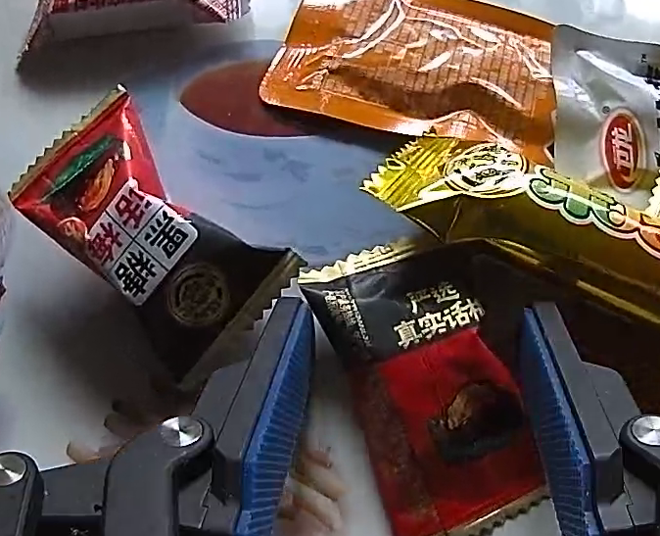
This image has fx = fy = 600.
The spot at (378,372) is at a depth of twelve centimetres.
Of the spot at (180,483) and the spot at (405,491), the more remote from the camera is the spot at (405,491).
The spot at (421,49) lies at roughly fifteen centimetres from the camera.
